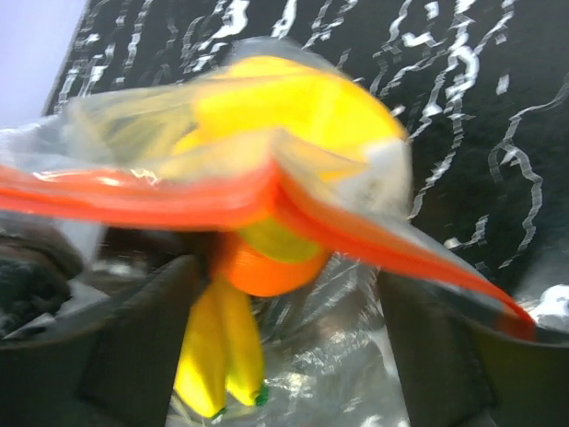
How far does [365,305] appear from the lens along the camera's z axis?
0.22 meters

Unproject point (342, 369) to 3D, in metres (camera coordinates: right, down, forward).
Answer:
(0.036, 0.098, 0.224)

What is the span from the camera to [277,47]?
0.924 ft

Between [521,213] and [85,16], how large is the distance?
0.49 metres

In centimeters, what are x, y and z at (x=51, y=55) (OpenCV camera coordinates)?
(-29.2, -19.8, 45.1)

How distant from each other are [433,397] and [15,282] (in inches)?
3.86

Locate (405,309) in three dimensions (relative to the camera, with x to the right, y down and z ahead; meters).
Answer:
(0.037, 0.029, 0.109)

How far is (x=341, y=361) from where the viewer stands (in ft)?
0.74

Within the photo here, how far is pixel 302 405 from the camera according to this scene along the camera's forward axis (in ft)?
0.76

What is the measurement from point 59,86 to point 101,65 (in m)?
0.08

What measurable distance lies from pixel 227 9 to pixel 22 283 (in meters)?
0.31

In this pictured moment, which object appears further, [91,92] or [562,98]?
[91,92]

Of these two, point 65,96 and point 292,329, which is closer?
point 292,329

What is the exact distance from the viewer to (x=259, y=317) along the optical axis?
25.7cm

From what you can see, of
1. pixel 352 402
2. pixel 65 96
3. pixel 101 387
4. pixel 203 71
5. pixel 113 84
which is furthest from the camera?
pixel 65 96

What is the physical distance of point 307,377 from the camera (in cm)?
23.4

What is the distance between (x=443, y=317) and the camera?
8.4cm

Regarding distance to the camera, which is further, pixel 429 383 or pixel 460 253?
pixel 460 253

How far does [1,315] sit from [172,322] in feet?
0.17

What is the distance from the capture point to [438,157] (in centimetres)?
21.4

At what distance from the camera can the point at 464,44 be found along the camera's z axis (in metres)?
0.22

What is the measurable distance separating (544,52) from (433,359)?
0.20m

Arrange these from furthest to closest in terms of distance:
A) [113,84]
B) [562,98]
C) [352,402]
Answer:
1. [113,84]
2. [352,402]
3. [562,98]
